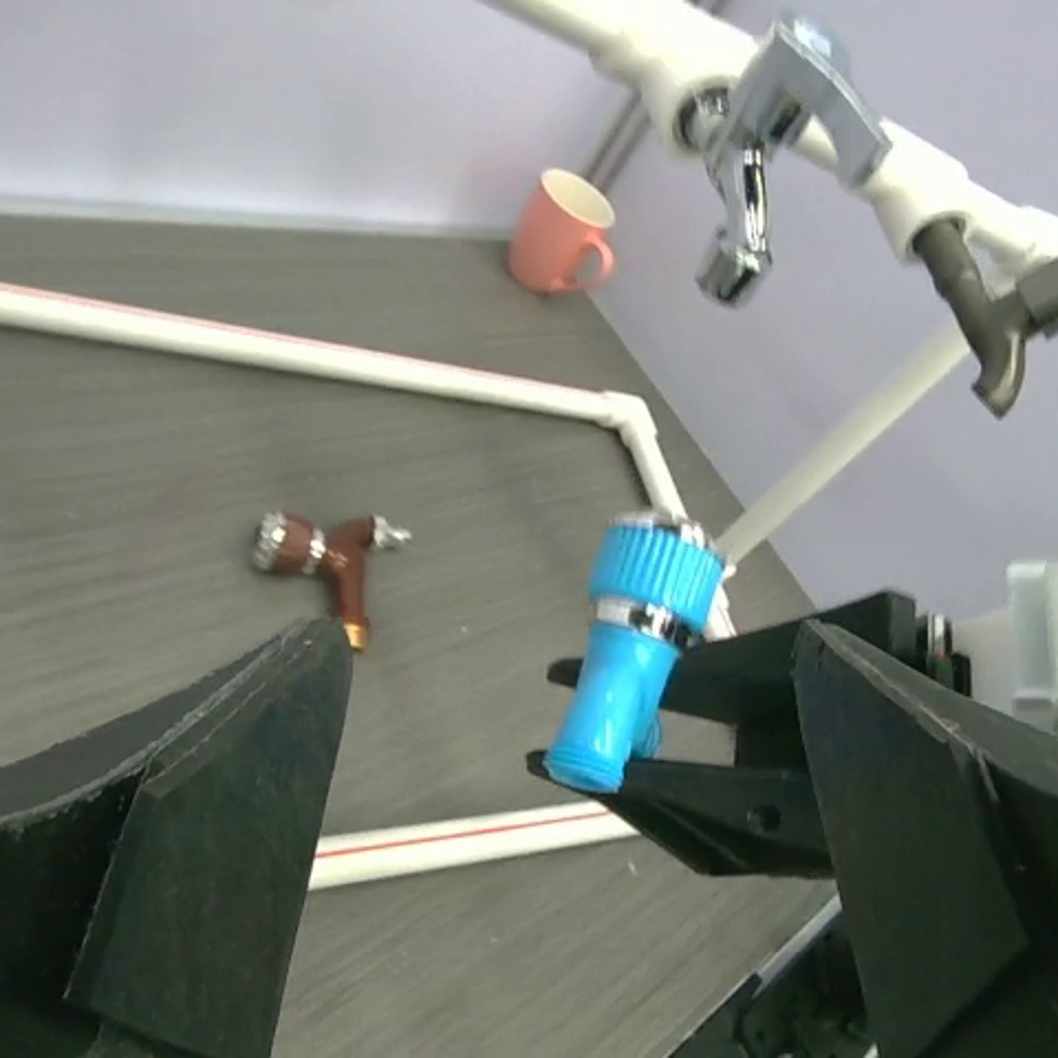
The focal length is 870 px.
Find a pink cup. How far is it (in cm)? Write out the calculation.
Pixel: (567, 219)
Edge pixels: (562, 170), (562, 292)
Size in pixels = 292 − 170 = 122 px
True size ≈ 11.8 cm
Depth = focal length × true size ÷ size in pixels = 870 × 11.8 ÷ 122 = 84.1 cm
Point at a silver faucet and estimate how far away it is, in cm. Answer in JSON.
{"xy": [792, 87], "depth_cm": 27.1}
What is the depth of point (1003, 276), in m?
0.476
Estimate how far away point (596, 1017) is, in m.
0.488
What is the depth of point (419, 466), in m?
0.672
